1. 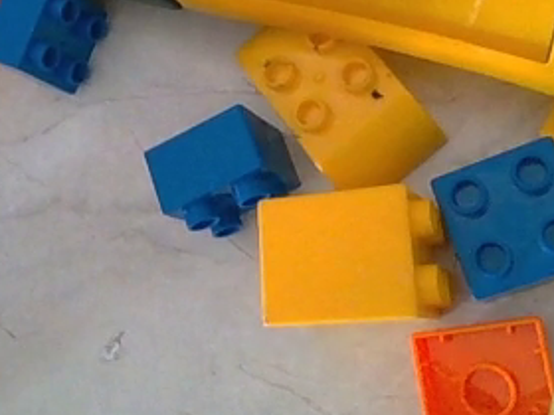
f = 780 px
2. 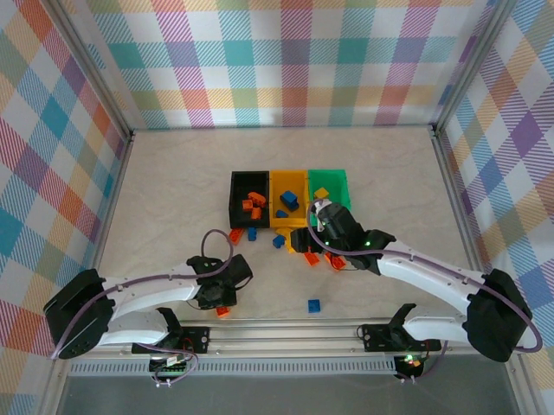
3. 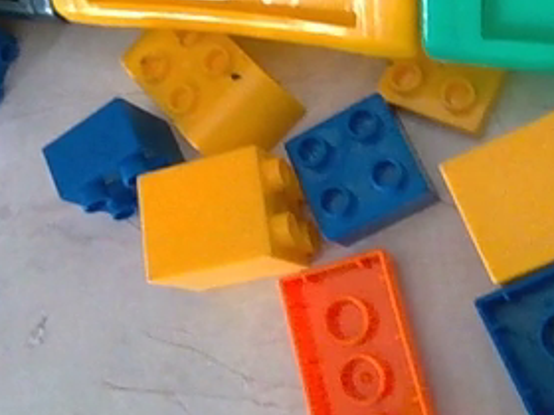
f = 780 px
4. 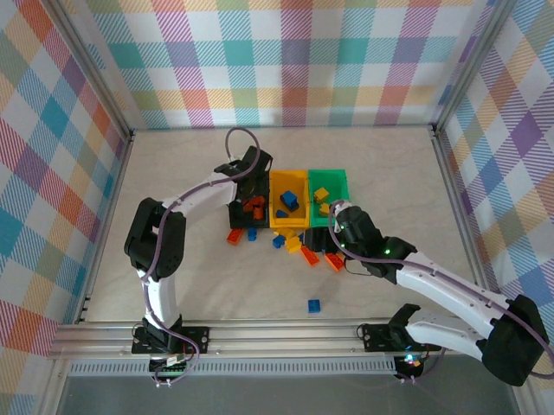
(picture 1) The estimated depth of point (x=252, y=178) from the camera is 0.21 meters.
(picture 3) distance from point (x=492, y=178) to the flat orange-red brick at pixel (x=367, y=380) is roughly 0.07 meters
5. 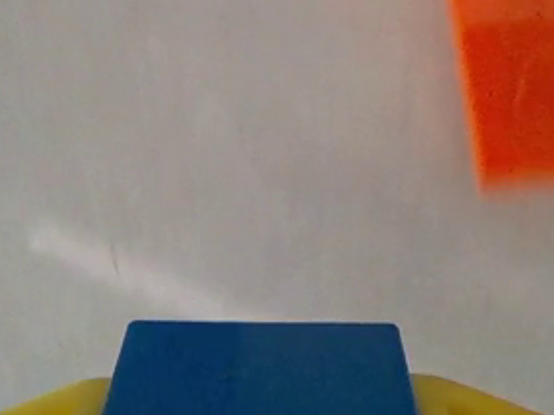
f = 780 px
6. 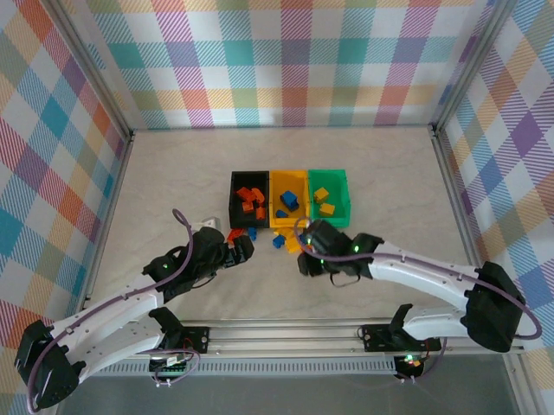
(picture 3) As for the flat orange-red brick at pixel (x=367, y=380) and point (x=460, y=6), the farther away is the flat orange-red brick at pixel (x=367, y=380).
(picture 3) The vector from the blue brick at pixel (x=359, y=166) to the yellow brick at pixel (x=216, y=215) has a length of 0.04 meters.
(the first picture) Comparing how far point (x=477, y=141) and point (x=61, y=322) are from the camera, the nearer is point (x=477, y=141).
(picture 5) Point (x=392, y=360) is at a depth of 0.08 meters.
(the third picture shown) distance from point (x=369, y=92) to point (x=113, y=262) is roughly 0.10 meters
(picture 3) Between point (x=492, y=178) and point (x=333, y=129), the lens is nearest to point (x=492, y=178).
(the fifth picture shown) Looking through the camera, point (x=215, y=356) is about 0.08 meters away.
